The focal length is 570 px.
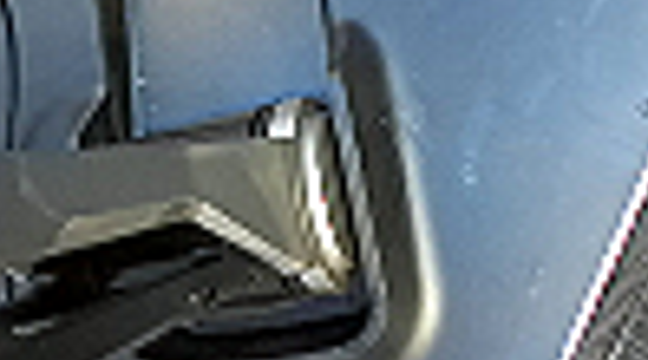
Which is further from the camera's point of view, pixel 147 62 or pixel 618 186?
pixel 147 62

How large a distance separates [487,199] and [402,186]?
5.8 centimetres

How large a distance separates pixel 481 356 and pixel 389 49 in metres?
0.221

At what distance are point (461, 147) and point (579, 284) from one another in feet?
0.383

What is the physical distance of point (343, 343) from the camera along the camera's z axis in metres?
0.402

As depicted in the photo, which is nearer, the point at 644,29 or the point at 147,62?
the point at 644,29

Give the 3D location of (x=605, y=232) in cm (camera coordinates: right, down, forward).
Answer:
(17.8, 3.3, 36.3)

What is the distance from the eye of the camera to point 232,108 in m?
0.470

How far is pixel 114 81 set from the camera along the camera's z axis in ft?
1.596

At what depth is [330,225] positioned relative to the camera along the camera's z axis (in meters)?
0.351

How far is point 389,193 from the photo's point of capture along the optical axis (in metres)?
0.405

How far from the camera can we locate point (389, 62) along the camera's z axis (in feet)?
1.336

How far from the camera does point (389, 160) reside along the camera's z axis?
40.5 cm

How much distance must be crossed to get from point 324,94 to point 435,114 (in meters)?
0.092

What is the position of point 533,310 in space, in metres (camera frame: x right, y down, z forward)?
(0.138, 0.086, 0.373)

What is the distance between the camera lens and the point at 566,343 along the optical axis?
36.3cm

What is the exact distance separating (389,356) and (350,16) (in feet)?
0.802

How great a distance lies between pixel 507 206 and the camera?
1.257 feet

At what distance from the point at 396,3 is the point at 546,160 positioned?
0.489ft

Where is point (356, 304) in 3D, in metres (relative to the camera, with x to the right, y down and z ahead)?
(0.024, 0.093, 0.422)
